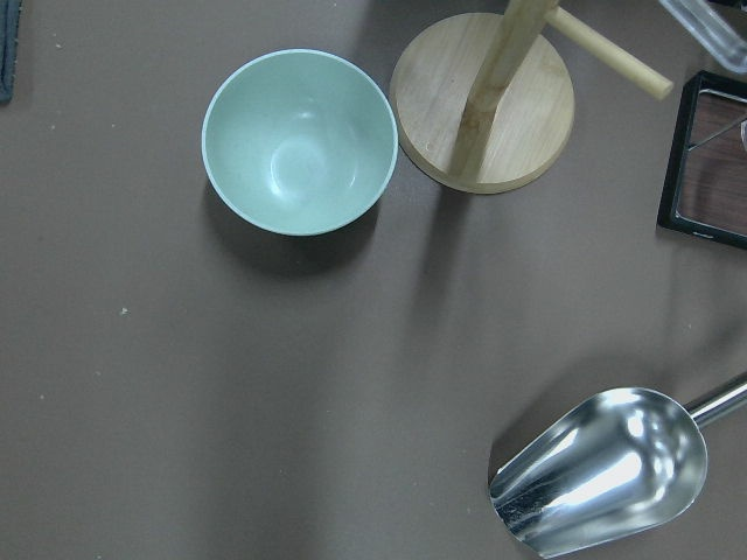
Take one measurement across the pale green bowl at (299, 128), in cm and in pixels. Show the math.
Real size: about 13.3 cm
Edge pixels: (202, 142), (397, 142)
Apparent size = 397 - 202 = 195 px
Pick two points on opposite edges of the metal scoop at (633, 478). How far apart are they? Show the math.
Real size: about 9.7 cm
Edge pixels: (603, 392), (650, 526)
Apparent size = sqrt((650 - 603)^2 + (526 - 392)^2) = 142 px
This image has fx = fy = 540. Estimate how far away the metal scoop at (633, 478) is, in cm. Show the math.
Depth = focal length * real size / apparent size = 540 * 9.7 / 142 = 36.9 cm
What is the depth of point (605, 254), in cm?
42.8
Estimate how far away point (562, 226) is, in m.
0.43
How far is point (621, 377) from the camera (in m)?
0.41
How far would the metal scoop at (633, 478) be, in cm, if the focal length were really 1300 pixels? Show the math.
Depth = focal length * real size / apparent size = 1300 * 9.7 / 142 = 88.8 cm
